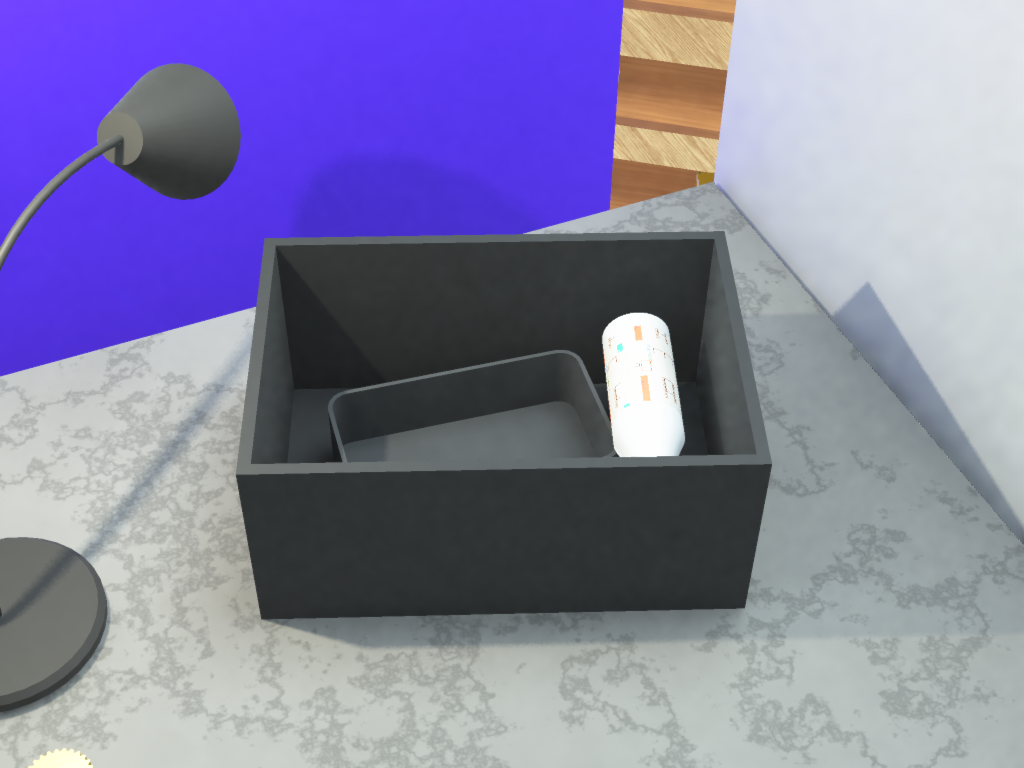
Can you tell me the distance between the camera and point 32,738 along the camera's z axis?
1.14m

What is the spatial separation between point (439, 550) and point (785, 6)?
60.2 cm

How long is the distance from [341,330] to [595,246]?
0.23m

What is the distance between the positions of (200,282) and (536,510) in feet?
2.42

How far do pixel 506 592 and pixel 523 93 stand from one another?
0.73 metres

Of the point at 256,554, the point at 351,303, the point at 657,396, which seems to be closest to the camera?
the point at 256,554

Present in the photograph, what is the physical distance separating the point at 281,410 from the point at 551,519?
0.912ft

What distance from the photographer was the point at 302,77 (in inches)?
63.52

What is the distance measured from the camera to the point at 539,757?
3.706ft

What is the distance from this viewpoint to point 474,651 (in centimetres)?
119.5

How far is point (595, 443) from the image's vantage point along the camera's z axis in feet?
4.34

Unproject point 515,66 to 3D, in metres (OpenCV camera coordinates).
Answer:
(0.004, -0.351, 1.718)

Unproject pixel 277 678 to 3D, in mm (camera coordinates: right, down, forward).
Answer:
(-177, 223, 1176)

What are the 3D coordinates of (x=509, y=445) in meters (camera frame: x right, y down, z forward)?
(-0.002, 0.053, 1.339)

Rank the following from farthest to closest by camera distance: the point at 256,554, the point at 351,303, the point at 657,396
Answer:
the point at 351,303
the point at 657,396
the point at 256,554

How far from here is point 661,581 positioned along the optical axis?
3.929ft

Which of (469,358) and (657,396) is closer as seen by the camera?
(657,396)

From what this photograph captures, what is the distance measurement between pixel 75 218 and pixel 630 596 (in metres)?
0.76

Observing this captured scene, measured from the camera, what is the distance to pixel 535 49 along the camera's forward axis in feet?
5.62

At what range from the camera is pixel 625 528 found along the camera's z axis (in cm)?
115.1

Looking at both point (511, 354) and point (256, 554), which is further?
point (511, 354)

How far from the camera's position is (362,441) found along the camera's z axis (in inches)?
52.80
